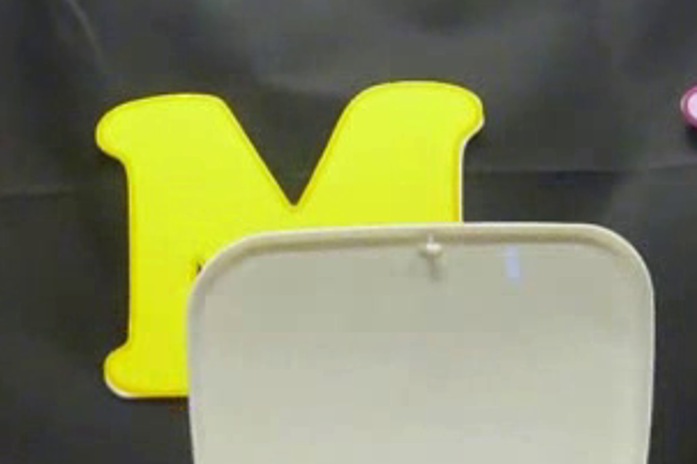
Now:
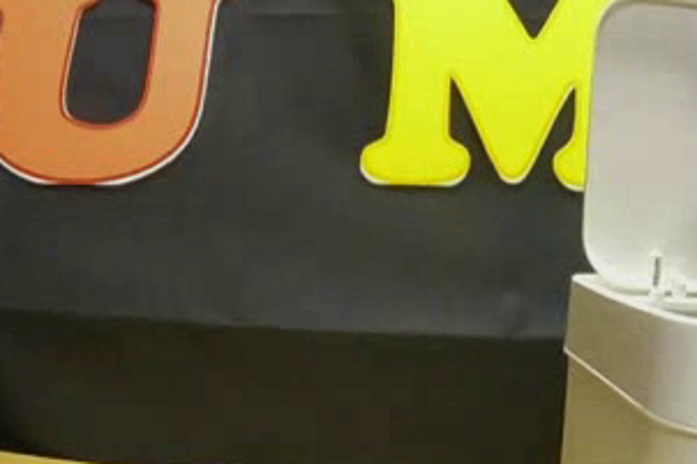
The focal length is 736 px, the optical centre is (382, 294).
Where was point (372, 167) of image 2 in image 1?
[116, 377]
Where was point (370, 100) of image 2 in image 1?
[109, 296]
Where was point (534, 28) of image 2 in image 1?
[295, 191]
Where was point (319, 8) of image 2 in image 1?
[51, 184]
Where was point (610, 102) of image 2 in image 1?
[225, 397]
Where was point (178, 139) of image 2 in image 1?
out of view
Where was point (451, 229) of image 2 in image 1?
hidden
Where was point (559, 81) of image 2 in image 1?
hidden
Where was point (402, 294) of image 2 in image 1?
out of view
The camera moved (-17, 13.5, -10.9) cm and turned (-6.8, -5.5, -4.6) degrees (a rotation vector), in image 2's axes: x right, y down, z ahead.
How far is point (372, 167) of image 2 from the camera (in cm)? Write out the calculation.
Same point in image 1: (116, 377)
Lens distortion: too large to triangulate
Estimated depth ≈ 75.2 cm
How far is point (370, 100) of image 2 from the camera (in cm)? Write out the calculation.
Same point in image 1: (109, 296)
Lens distortion: too large to triangulate
Estimated depth ≈ 75.3 cm
